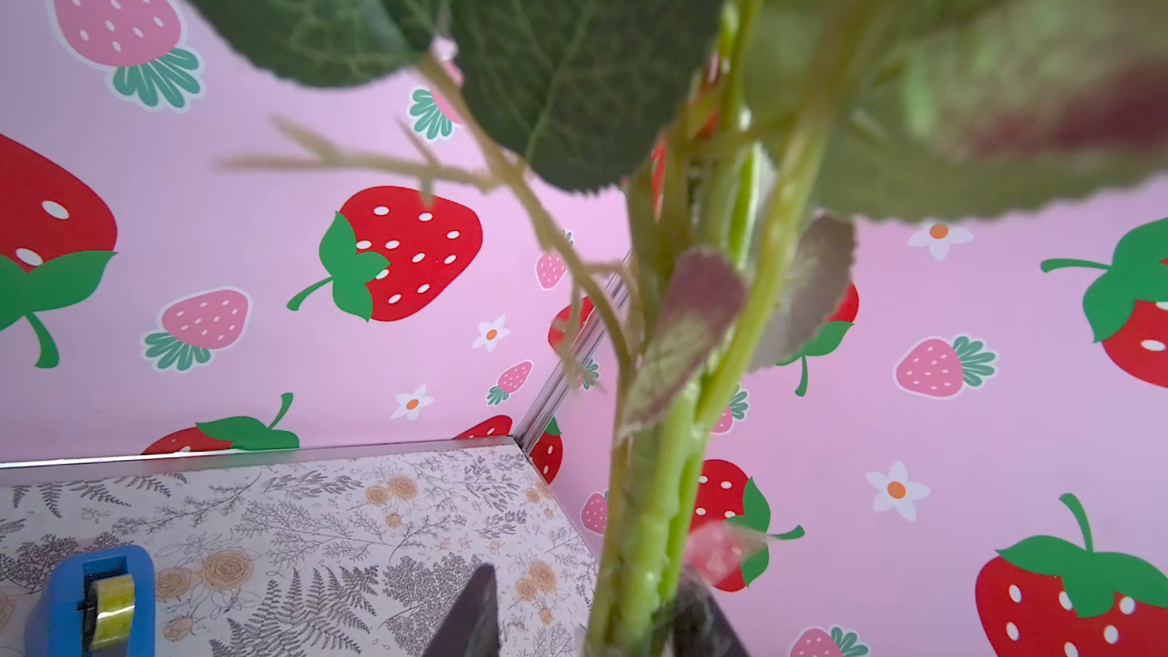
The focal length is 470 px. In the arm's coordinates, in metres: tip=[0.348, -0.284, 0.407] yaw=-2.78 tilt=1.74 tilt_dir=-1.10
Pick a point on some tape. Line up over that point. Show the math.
Tape: pixel (111, 608)
Where the gripper would land: (591, 580)
Offset right in the picture ≈ -0.176 m
Offset up in the picture ≈ 0.180 m, after correcting for the viewing angle (in raw pixels, the point is below the landing spot)
Picture right, in the arm's axes = (cos(yaw), sin(yaw)) = (cos(-2.78), sin(-2.78)) = (-0.935, -0.354)
Picture up, in the arm's axes = (-sin(yaw), cos(yaw)) = (0.354, -0.935)
Move = offset right * picture right + offset up * picture up = -0.176 * (-0.935, -0.354) + 0.180 * (0.354, -0.935) = (0.228, -0.106) m
Target = tip + move = (0.348, -0.284) + (0.228, -0.106) = (0.576, -0.390) m
Length of the move = sqrt(0.228^2 + (-0.106)^2) = 0.251 m
Already lined up (within 0.02 m)? 0.251 >= 0.02, so no
